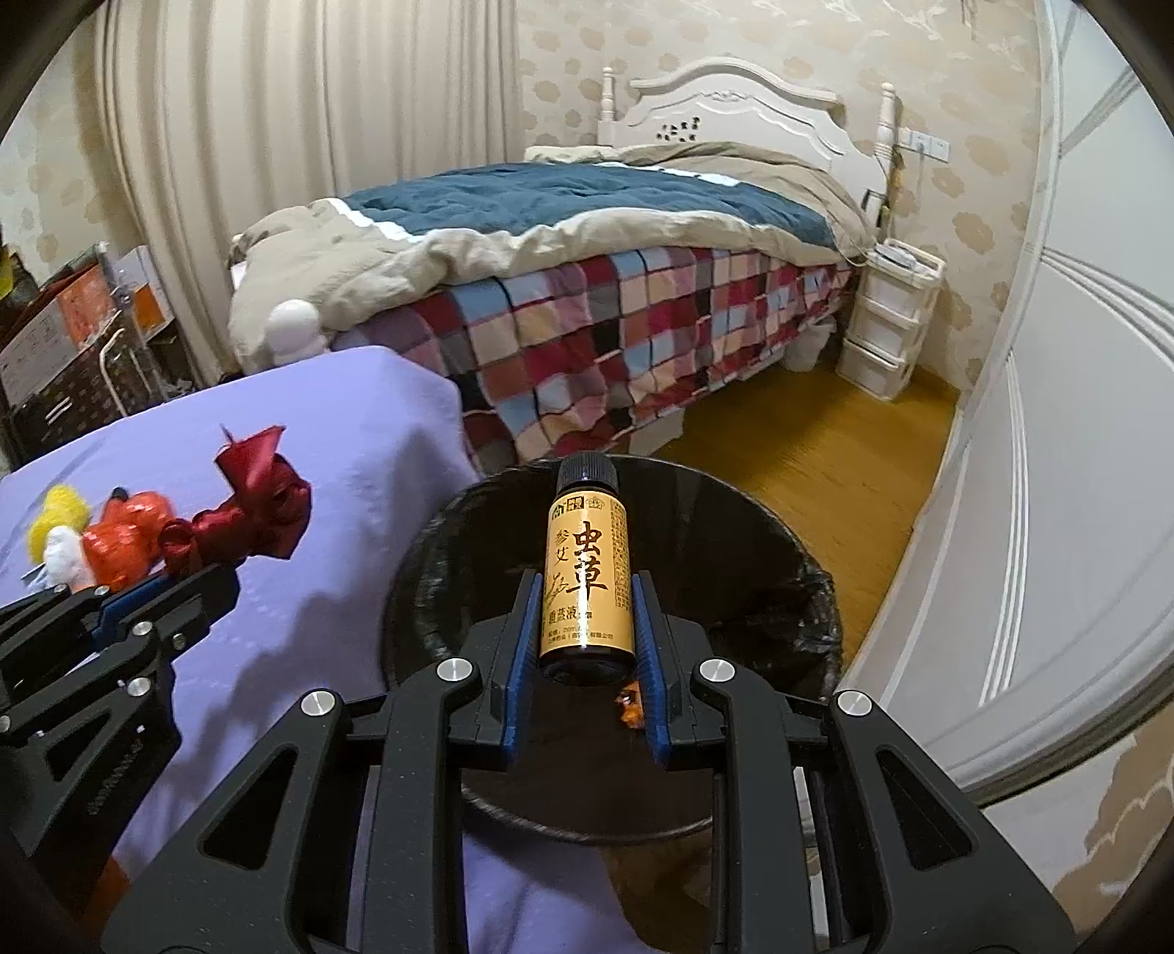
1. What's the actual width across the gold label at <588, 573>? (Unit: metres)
0.02 metres.
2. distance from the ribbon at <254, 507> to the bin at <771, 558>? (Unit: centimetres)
30 centimetres.
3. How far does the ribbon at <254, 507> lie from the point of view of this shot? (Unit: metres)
0.12 metres.
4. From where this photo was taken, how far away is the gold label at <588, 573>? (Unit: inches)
4 inches.
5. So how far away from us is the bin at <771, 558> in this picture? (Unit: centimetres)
29 centimetres.
